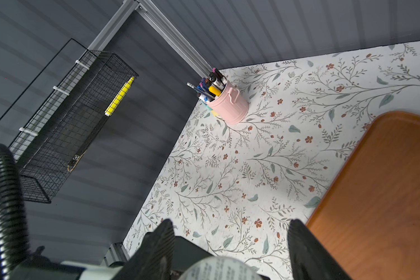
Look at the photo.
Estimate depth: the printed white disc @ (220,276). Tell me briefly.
3.5 inches or so.

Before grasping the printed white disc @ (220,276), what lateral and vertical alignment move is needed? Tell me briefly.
It needs 0.3 inches left and 0.5 inches down.

